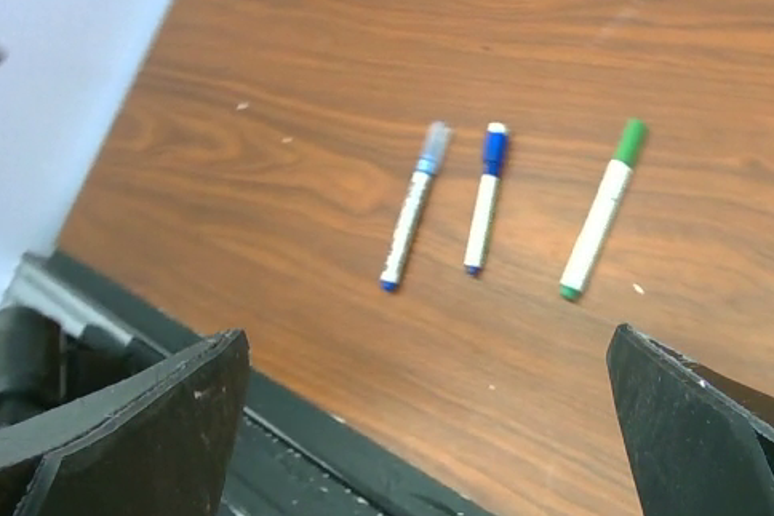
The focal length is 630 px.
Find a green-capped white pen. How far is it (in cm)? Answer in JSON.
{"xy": [603, 208], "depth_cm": 39.7}
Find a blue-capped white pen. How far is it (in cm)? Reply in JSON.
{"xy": [483, 198], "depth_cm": 44.4}
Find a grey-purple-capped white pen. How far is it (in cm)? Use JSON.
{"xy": [416, 206], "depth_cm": 47.7}
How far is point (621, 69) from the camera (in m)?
0.43
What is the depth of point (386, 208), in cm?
49.6
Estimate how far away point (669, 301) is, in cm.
36.8
